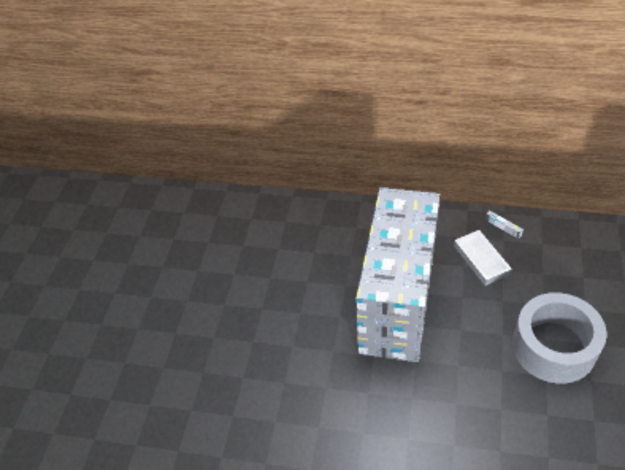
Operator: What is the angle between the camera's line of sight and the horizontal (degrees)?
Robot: 49
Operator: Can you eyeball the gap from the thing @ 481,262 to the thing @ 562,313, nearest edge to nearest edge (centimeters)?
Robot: 7.2
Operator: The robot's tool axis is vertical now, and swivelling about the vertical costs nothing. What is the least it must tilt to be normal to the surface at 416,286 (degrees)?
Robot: 0
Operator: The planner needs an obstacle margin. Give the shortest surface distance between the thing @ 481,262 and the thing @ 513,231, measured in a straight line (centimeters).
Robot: 3.3
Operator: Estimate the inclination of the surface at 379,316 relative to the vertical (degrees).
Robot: 0
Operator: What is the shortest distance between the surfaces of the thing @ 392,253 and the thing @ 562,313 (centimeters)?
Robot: 11.8
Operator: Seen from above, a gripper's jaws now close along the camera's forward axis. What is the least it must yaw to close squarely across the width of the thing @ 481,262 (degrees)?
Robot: 66
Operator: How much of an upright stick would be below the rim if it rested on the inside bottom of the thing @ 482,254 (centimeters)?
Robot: 1.0
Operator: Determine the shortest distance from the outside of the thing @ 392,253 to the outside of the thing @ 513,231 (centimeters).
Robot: 10.7
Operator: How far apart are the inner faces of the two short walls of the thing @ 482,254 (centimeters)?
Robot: 7.4
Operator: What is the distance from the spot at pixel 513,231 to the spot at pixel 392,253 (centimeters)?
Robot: 25.7
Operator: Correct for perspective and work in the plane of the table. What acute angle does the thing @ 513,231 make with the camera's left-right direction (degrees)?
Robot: 44
